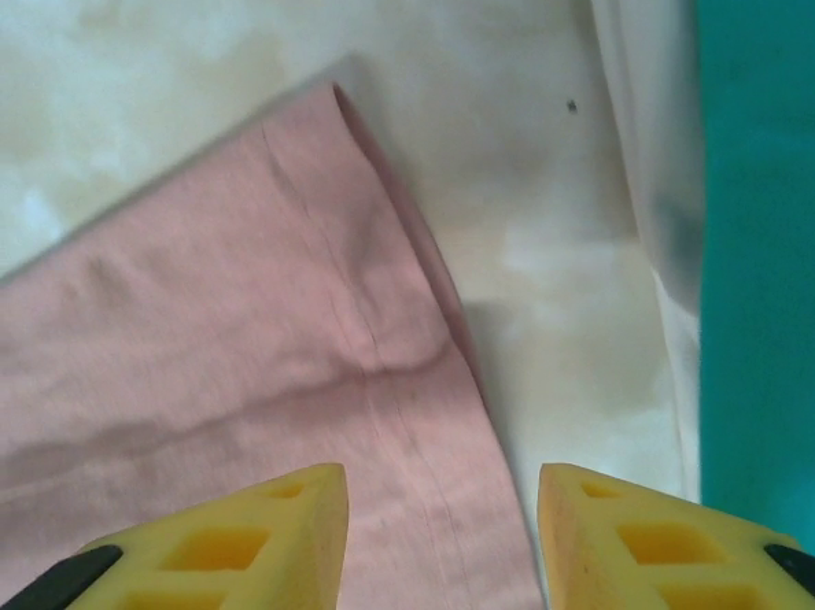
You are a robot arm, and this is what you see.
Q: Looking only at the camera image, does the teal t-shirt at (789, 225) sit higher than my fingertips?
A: Yes.
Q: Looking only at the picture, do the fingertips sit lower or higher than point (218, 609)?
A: In the picture, the fingertips appear higher than point (218, 609).
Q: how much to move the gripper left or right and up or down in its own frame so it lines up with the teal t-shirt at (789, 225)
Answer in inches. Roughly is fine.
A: To center the teal t-shirt at (789, 225) on the tool axis, the gripper moves 2 in right and 2 in up.
